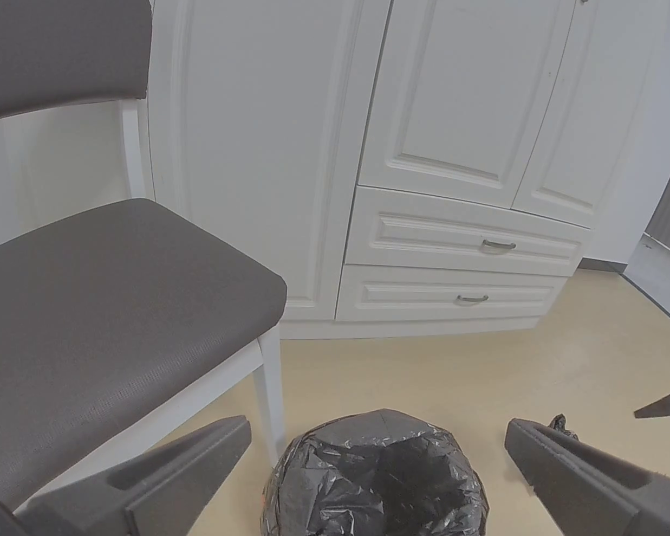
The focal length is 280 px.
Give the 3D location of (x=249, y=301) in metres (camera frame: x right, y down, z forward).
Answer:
(-0.071, 0.027, 0.229)

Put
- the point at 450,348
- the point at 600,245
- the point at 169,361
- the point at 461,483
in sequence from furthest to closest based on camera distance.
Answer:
the point at 600,245 > the point at 450,348 > the point at 461,483 > the point at 169,361

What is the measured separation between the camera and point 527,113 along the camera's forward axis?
0.486 m

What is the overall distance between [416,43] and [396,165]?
0.771ft

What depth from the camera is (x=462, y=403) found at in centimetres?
63.1

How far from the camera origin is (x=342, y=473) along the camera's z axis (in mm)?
285

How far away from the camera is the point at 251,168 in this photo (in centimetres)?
51.3

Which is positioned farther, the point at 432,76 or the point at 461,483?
the point at 432,76

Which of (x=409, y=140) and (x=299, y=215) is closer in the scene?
(x=409, y=140)

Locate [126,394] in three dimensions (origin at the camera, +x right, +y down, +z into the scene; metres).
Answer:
(-0.132, 0.075, 0.145)

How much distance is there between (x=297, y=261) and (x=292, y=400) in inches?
12.68

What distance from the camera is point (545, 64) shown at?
424 millimetres

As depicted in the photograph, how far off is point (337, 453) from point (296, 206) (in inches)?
17.45

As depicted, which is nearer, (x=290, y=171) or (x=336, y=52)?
(x=336, y=52)

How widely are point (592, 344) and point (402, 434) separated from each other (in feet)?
3.733

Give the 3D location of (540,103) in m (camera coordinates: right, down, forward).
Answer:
(0.441, -0.379, 0.473)

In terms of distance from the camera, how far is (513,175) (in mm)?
566

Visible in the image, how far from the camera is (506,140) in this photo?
20.47 inches

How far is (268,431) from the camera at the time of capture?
373 mm

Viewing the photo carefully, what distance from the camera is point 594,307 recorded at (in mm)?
1117

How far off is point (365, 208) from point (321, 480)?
48.4cm

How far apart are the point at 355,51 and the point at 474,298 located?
0.693 meters

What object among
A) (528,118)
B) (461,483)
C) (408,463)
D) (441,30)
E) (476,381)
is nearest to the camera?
(461,483)
